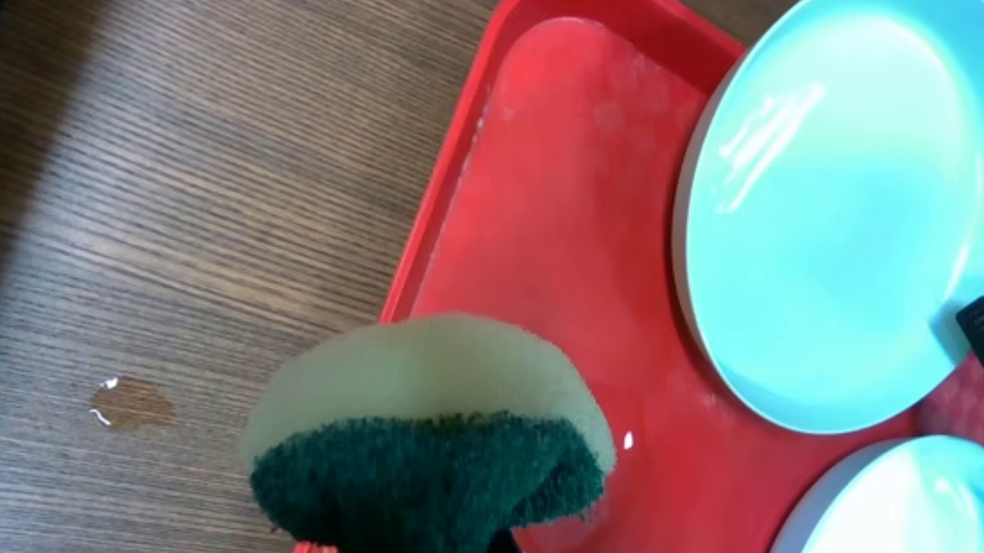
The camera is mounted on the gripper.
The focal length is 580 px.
distance left right from fingers to the white plate at pixel <839, 201>?
[A] right by 18 cm
[B] left by 18 cm
Answer: A
Would you say the tray at pixel <537, 251> is left or right of the gripper?
[A] right
[B] left
Answer: A
Determine if the end effector, advanced 21 cm along its pointing direction, would still be short of the tray at pixel <537, 251>.
[A] Yes
[B] No
Answer: B
How far must the end effector move forward until its tips are level with the white plate at pixel <839, 201>?
[A] 12 cm
[B] 18 cm
Answer: B
